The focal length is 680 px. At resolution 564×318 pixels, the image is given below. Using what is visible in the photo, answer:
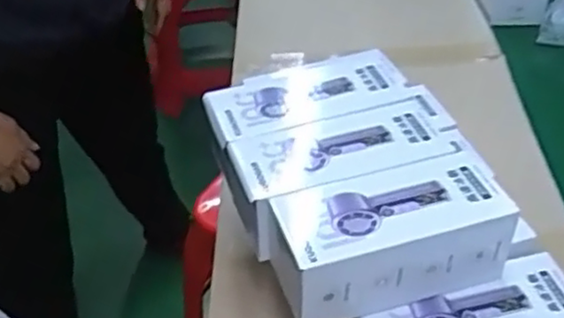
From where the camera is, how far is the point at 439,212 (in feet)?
1.613

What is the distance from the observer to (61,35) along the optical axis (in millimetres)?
886

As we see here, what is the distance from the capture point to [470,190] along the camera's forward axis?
19.88 inches

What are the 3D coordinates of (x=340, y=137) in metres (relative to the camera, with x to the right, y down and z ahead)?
(0.047, -0.017, 0.552)

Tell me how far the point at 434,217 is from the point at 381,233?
43mm

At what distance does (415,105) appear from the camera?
57.9cm

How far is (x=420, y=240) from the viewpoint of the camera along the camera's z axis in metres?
0.477

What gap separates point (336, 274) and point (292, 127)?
0.143m

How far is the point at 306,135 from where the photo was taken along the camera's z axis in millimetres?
554

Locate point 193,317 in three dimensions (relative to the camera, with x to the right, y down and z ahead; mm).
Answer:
(-146, 261, 1125)

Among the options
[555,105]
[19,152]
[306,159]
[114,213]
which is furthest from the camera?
[114,213]

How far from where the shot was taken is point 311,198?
1.651ft

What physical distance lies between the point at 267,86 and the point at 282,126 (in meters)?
0.053

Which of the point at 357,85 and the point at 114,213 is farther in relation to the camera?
the point at 114,213

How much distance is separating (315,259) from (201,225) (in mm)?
696

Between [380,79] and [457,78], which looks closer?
[380,79]

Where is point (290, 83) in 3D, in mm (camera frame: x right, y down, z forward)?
(8, -67, 606)

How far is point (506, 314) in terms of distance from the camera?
1.692ft

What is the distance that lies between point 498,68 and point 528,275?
0.403 m

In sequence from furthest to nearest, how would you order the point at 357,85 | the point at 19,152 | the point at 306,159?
the point at 19,152 → the point at 357,85 → the point at 306,159

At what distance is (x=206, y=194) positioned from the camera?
1147mm

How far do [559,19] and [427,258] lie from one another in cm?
56.4

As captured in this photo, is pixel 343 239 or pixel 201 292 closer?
pixel 343 239
